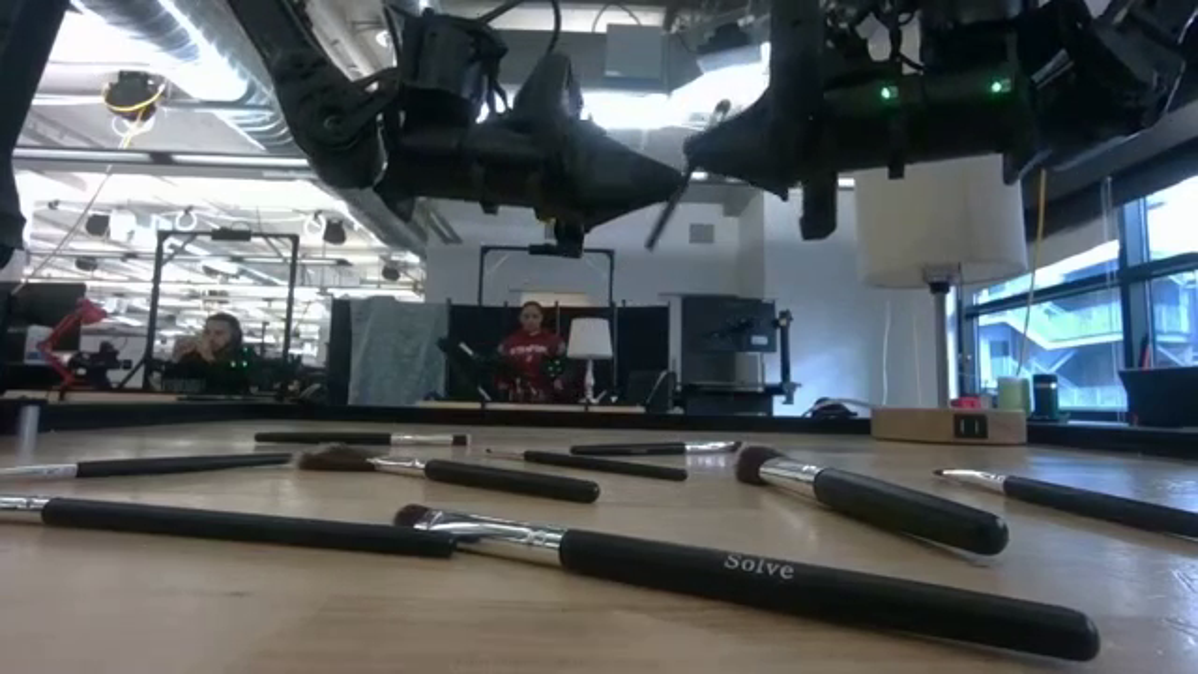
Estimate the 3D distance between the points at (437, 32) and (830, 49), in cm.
27.6
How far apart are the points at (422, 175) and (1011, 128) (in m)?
0.378
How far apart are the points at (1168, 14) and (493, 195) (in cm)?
43.6
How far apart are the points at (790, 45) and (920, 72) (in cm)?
10.1
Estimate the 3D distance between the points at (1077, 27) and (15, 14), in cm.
64.5
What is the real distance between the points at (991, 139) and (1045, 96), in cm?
4.9
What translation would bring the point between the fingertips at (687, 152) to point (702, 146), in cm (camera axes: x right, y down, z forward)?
0.8, 0.1, -1.8
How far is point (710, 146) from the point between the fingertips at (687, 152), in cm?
2.6
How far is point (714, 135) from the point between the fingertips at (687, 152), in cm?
2.7
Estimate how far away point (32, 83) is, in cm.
41.5
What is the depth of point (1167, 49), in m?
0.355
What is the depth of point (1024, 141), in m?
0.353
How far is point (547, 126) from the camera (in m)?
0.356
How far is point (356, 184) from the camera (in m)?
0.464
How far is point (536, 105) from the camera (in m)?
0.359
